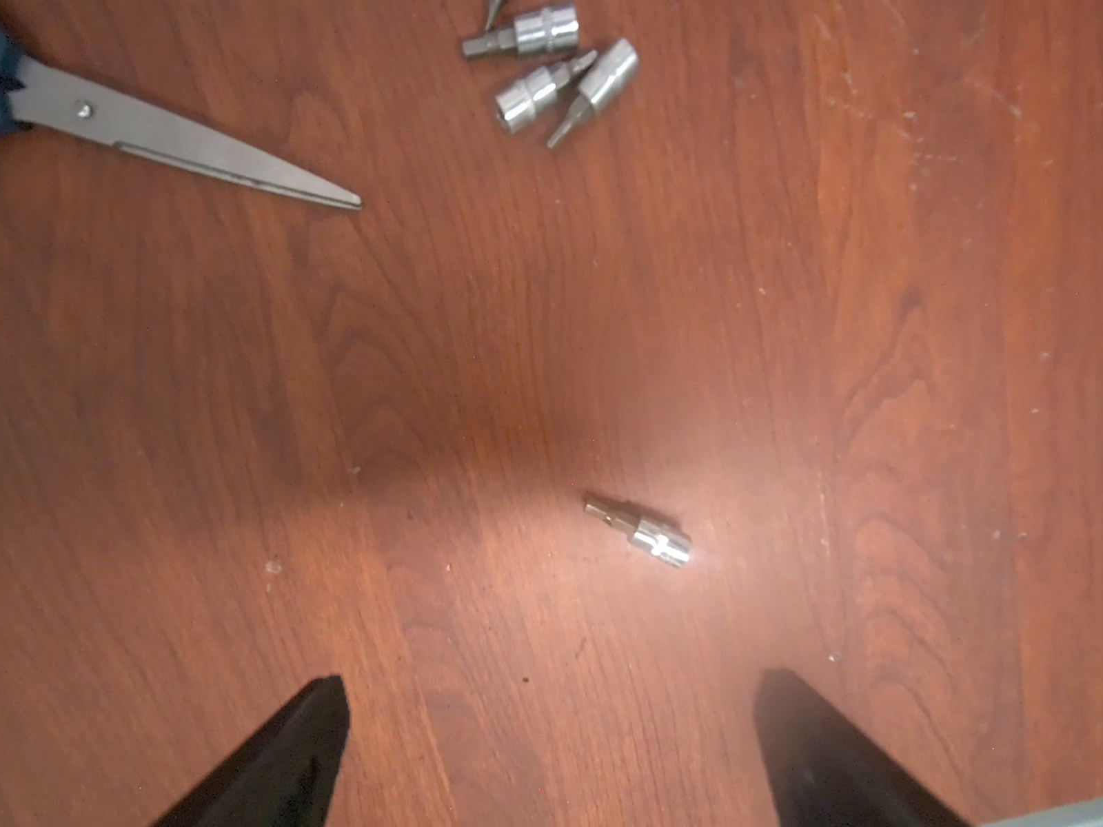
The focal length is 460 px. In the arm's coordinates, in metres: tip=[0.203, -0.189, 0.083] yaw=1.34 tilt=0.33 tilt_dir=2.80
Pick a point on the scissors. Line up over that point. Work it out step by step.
Scissors: at (67, 105)
Where the gripper would land: (549, 541)
Error right in the picture ≈ -0.141 m
Error up in the picture ≈ 0.133 m
Picture right, in the arm's axes = (cos(yaw), sin(yaw)) = (cos(1.34), sin(1.34)) = (0.229, 0.973)
Picture up, in the arm's axes = (-sin(yaw), cos(yaw)) = (-0.973, 0.229)
Move = error right × picture right + error up × picture up = -0.141 × (0.229, 0.973) + 0.133 × (-0.973, 0.229) = (-0.162, -0.107) m
Target = tip + move = (0.203, -0.189) + (-0.162, -0.107) = (0.041, -0.296) m
Length of the move = √((-0.162)² + (-0.107)²) = 0.194 m
Already lined up (within 0.02 m)? 0.194 ≥ 0.02, so no
